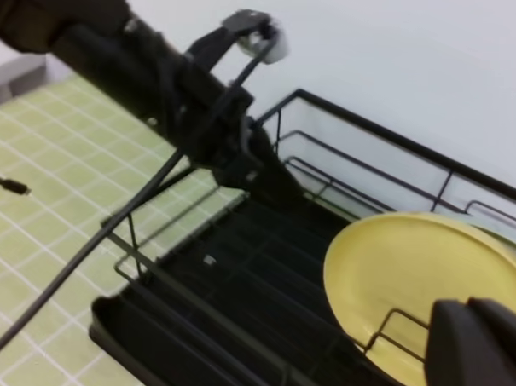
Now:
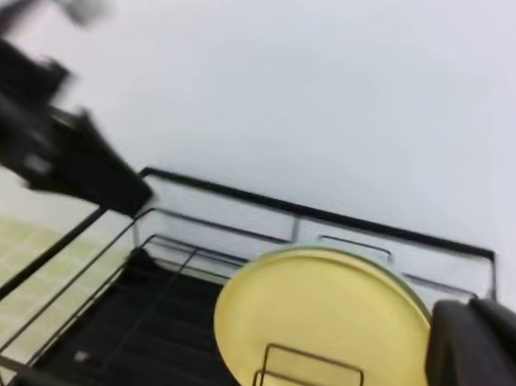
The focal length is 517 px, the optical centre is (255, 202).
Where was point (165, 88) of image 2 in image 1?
[338, 8]
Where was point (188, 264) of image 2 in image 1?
[320, 194]
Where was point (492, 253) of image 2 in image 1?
out of view
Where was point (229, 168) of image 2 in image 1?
[386, 106]
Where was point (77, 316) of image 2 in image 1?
[211, 222]
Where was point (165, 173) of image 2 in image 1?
[317, 99]
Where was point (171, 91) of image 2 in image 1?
[342, 13]
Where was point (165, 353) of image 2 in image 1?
[285, 278]
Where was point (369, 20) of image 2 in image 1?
out of view
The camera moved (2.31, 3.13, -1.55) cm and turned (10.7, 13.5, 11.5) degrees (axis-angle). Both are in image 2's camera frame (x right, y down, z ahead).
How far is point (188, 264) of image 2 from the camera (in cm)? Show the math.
Same point in image 1: (320, 194)
Lens distortion: small
Without the rotation = (320, 194) rotated by (-10.7, -13.5, -11.5) degrees = (205, 290)
Shift in y = 290 - 264 = 26 px
Pixels from centre = 290 - 202 = 88 px
Depth = (focal length * move down - pixels from centre * move ahead) / shift = (517 * 3.13 - 88 * (-1.55)) / 26 = (1618.21 - (-136.4)) / 26 = 1754.61 / 26 = 67.5 cm
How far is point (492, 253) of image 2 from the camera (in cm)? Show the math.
Same point in image 1: out of view, so can't triangulate
Depth ≈ 54.9 cm
